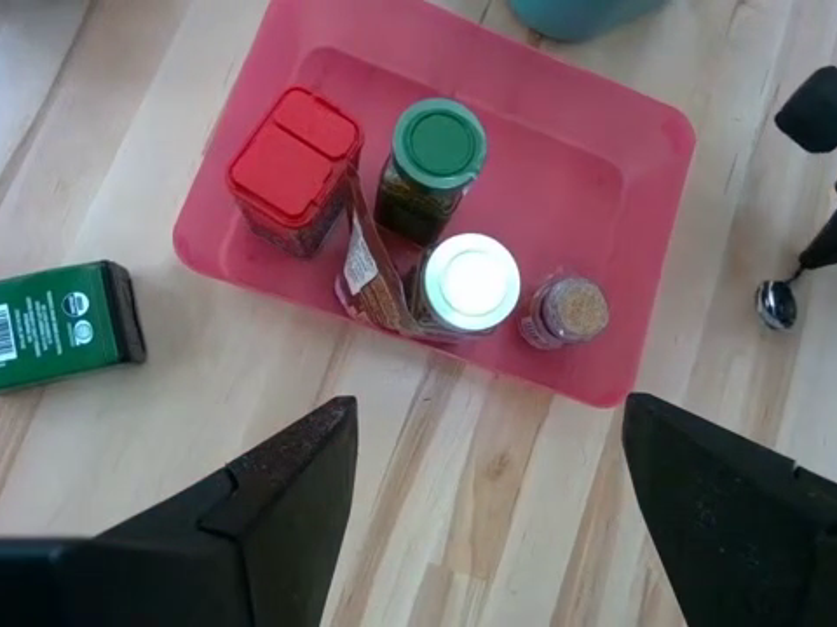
Q1. Knock the green-lidded jar at 438,159 into the small spice jar at 569,310: which way does the small spice jar at 569,310 go on camera, left or right?
A1. Right

Q2. Hit the green box at 42,326 sideways toward the nearest side edge of the frame. Which way is that, left or right?
A2. Left

Q3. Going from the bottom of the image toward the top, which do you get to later: the small spice jar at 569,310 or the green-lidded jar at 438,159?
A3. The green-lidded jar

